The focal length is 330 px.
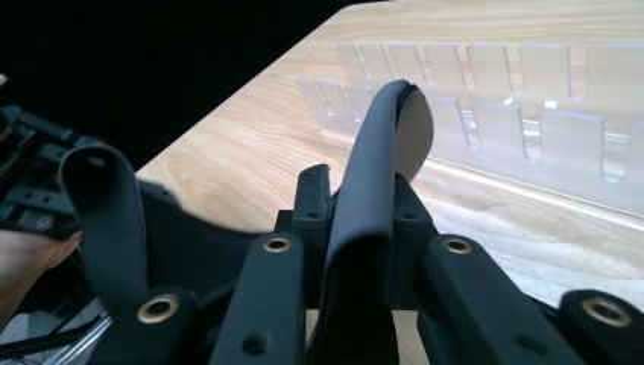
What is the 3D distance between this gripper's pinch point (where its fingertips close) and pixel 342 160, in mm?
220

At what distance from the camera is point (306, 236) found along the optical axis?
8.2cm

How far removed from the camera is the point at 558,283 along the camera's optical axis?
0.590 ft

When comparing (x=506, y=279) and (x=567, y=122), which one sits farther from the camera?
(x=567, y=122)

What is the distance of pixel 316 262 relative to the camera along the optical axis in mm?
82

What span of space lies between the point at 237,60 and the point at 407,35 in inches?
21.50

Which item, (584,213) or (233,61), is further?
(233,61)

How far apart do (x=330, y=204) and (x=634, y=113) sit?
24.3 centimetres

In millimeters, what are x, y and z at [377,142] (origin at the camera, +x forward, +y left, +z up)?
(96, -16, 12)

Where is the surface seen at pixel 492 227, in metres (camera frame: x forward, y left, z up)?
(0.217, -0.113, -0.030)

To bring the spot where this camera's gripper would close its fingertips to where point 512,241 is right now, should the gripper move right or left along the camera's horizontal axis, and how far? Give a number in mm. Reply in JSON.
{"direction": "right", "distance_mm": 111}

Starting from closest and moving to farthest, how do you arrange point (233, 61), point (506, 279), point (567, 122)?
point (506, 279)
point (567, 122)
point (233, 61)

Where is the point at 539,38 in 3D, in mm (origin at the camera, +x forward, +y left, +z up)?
(343, -229, 150)

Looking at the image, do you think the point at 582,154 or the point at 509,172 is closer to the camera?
the point at 582,154

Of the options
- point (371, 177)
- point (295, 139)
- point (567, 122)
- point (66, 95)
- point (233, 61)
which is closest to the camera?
point (371, 177)

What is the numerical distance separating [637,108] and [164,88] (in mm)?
861

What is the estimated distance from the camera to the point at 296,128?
0.41 m

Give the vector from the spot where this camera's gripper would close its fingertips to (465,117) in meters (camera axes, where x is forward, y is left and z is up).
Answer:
(0.111, -0.089, 0.050)

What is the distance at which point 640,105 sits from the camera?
0.693 feet

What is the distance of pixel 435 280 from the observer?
0.225 ft

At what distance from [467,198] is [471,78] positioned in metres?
0.12

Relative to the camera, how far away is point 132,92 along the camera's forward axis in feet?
2.55

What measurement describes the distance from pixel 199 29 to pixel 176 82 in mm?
141

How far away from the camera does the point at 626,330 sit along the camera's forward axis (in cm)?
5.3

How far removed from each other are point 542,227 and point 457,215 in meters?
0.05

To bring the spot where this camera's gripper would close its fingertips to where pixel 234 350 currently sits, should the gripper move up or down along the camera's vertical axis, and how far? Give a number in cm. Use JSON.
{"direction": "down", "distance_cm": 1.8}

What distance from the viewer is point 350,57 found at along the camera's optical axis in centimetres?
36.3
